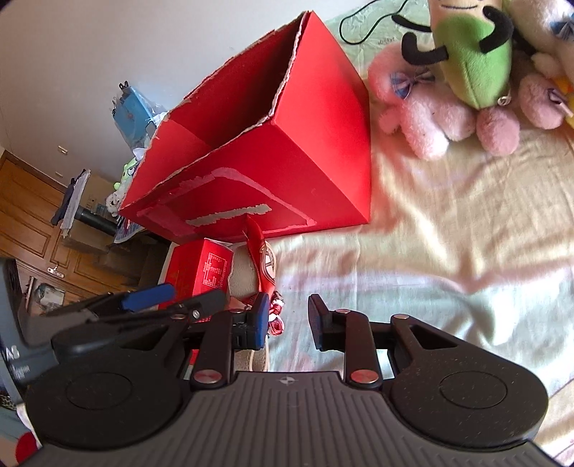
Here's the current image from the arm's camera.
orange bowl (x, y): not in the image
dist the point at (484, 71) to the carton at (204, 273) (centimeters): 32.3
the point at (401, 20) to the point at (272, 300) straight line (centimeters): 27.6
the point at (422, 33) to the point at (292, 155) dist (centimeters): 33.9
